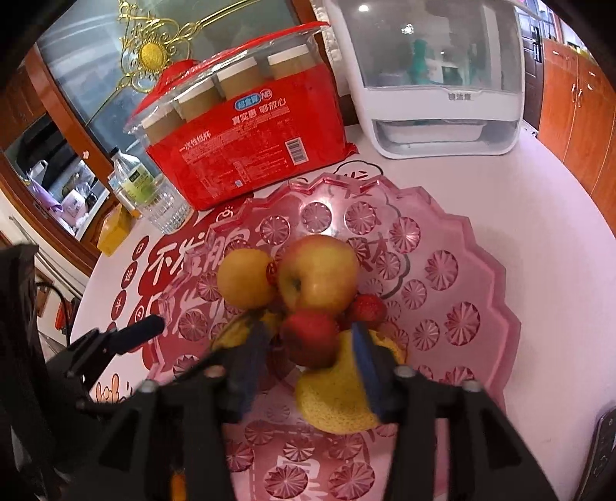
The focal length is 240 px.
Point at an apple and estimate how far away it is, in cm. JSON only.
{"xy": [320, 275], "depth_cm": 15.7}
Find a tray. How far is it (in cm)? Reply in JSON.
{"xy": [481, 269], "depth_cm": 12.3}
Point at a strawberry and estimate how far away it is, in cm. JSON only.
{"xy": [308, 335], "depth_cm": 11.9}
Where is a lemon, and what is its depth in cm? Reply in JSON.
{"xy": [339, 401], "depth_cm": 11.1}
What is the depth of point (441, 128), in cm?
24.3
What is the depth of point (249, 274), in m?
0.18
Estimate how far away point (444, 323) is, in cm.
14.1
